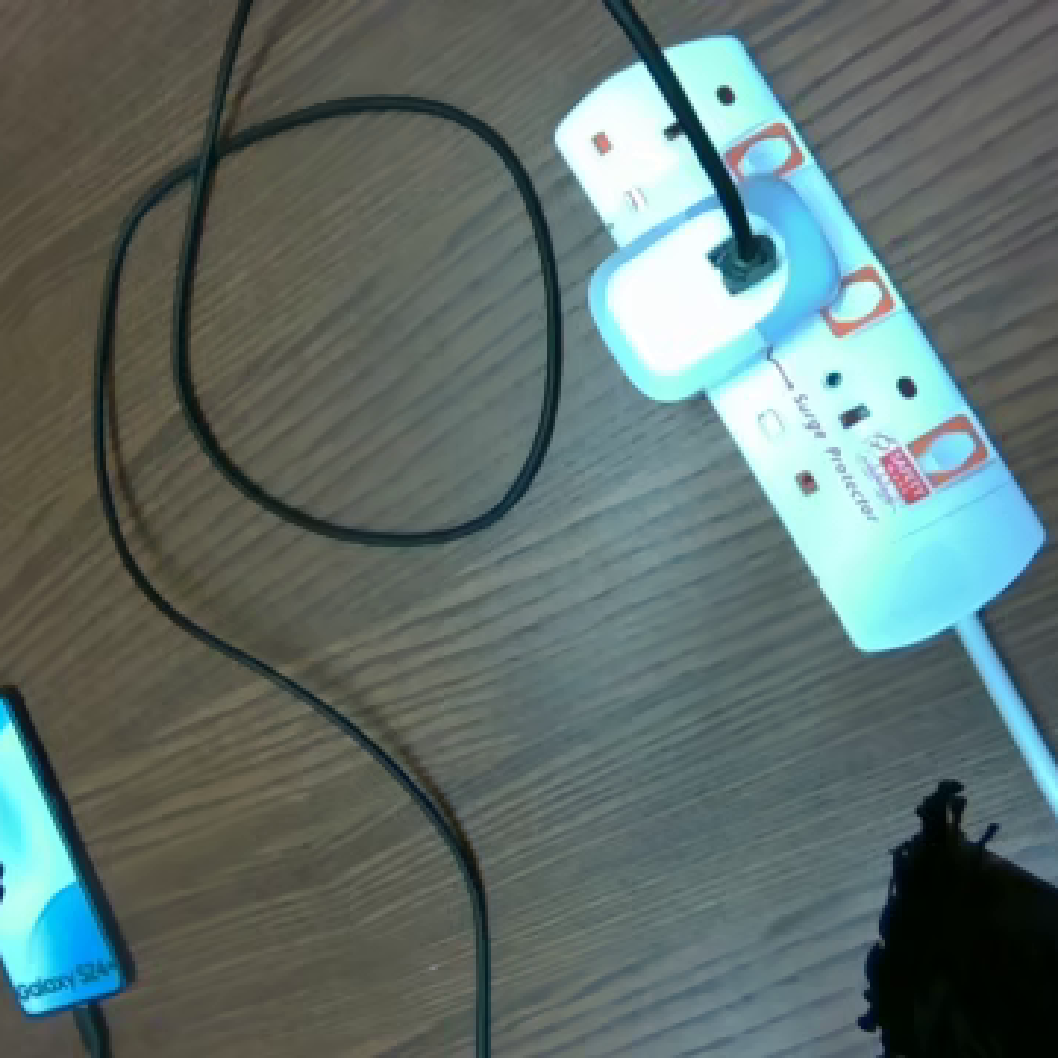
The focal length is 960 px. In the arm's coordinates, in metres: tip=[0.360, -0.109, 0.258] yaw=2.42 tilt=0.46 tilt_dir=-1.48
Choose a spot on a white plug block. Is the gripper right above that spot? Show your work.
White plug block: at (909, 518)
Going straight down, the gripper lands at: (691, 543)
Error right in the picture ~ 0.068 m
Error up in the picture ~ 0.014 m
Picture right, in the arm's axes = (cos(yaw), sin(yaw)) = (cos(2.42), sin(2.42)) = (-0.751, 0.661)
Picture up, in the arm's axes = (-sin(yaw), cos(yaw)) = (-0.661, -0.751)
Move = error right * picture right + error up * picture up = 0.068 * (-0.751, 0.661) + 0.014 * (-0.661, -0.751) = (-0.060, 0.034) m
New position = tip + move = (0.360, -0.109) + (-0.060, 0.034) = (0.300, -0.075) m
Distance to move = sqrt((-0.060)**2 + 0.034**2) = 0.069 m
Lined up (within 0.02 m)? 0.069 >= 0.02, so no
